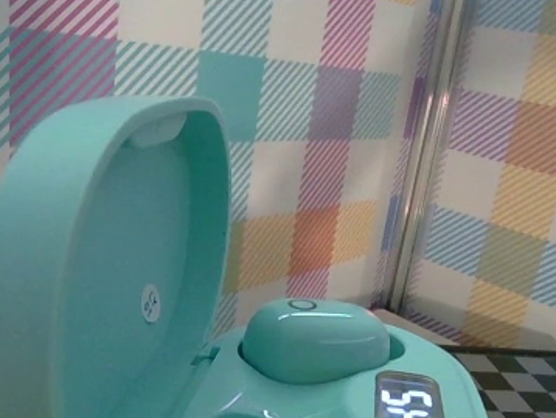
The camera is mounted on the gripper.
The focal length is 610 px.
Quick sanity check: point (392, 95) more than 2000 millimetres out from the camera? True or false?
False
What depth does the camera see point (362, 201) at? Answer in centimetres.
Looks like 86.2 centimetres.
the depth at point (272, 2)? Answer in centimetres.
Maybe 63.6 centimetres.
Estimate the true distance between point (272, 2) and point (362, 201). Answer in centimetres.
My estimate is 32.6 centimetres.
